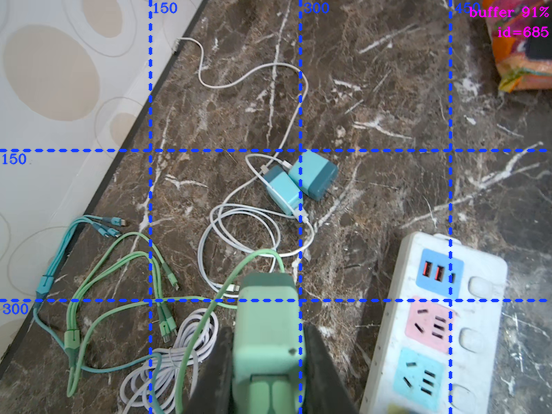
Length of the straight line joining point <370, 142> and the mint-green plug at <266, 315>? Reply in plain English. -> The distance separating point <370, 142> and the mint-green plug at <266, 315> is roughly 10.4 inches.
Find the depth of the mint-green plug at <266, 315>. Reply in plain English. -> The photo places the mint-green plug at <266, 315> at a depth of 3.4 inches.
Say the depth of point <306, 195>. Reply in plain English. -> Point <306, 195> sits 11.3 inches from the camera.
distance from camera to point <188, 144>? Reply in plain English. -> The range from the camera to point <188, 144> is 13.6 inches.
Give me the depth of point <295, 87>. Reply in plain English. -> From where the picture was taken, point <295, 87> is about 13.4 inches away.
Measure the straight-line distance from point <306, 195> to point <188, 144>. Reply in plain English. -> Straight-line distance, point <306, 195> to point <188, 144>: 7.7 inches.
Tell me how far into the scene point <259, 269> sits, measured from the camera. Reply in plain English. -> Looking through the camera, point <259, 269> is about 10.7 inches away.
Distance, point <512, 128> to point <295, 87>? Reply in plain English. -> Point <512, 128> and point <295, 87> sit about 10.3 inches from each other.
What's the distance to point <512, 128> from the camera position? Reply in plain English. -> From where the picture was taken, point <512, 128> is about 10.6 inches away.
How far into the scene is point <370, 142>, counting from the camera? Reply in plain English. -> Point <370, 142> has a depth from the camera of 11.6 inches.
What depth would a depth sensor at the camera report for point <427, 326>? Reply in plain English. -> Looking through the camera, point <427, 326> is about 8.1 inches away.
